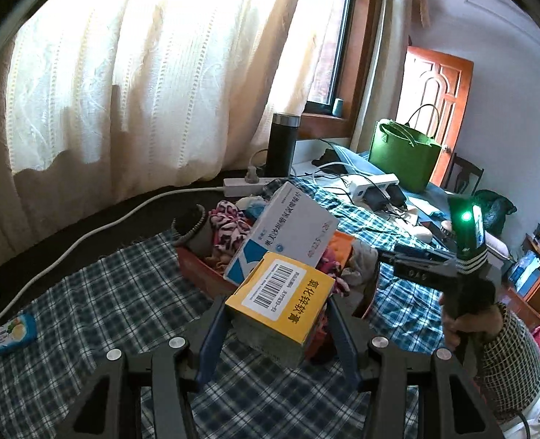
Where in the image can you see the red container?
[202, 272]

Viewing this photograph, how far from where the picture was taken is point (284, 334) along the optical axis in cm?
8.8

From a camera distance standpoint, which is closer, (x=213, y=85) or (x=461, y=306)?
(x=461, y=306)

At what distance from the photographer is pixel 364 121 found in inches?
45.41

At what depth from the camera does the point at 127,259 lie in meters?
0.302

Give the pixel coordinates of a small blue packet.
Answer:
(15, 328)

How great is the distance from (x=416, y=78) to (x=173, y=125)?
89.83 inches

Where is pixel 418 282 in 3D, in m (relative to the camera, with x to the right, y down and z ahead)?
(0.156, 0.063, 0.191)

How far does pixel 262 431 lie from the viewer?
5.38 inches

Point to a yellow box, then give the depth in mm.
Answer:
(281,303), 102 mm

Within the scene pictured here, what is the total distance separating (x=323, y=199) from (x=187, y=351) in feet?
1.655

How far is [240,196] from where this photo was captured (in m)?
0.517

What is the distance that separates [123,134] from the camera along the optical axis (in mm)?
367

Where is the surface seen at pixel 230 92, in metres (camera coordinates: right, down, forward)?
(-0.099, -0.319, 0.491)

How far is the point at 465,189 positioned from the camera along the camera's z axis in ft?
5.625

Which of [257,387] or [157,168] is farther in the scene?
[157,168]

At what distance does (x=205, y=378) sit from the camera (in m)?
0.062

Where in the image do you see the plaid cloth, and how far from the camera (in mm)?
[104,293], 238 mm

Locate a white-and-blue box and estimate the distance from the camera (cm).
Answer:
(286,228), 21.4 cm

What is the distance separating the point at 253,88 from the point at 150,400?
23.83 inches

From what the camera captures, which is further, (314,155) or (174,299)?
(314,155)

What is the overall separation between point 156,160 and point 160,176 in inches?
1.73
